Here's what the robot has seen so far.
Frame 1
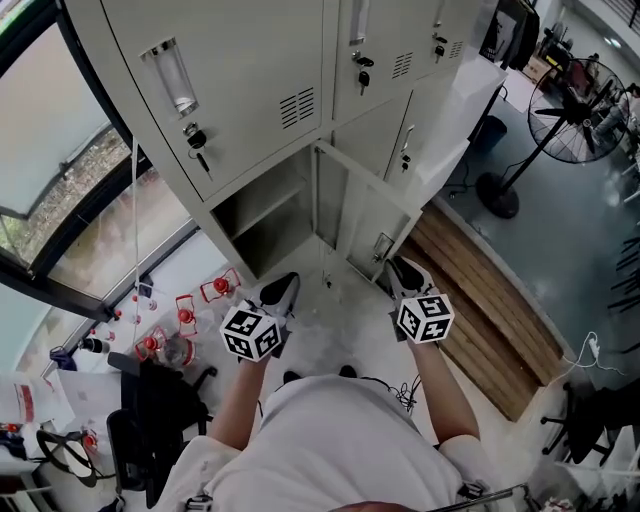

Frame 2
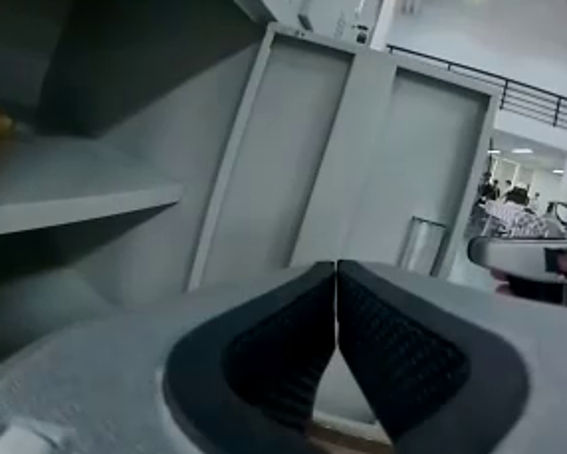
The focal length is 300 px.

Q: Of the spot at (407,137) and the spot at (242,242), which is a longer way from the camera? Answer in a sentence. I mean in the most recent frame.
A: Of the pair the spot at (407,137) and the spot at (242,242), the one farther out is the spot at (242,242).
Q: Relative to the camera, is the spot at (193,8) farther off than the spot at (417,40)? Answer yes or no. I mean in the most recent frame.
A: No
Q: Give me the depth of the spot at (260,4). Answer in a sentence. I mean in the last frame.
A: The depth of the spot at (260,4) is 234 millimeters.
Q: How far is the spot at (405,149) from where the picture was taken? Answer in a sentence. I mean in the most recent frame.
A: The range from the camera to the spot at (405,149) is 278 millimeters.
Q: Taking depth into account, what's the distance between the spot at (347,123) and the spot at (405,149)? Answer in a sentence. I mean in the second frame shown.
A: The 3D distance between the spot at (347,123) and the spot at (405,149) comes to 65 millimeters.
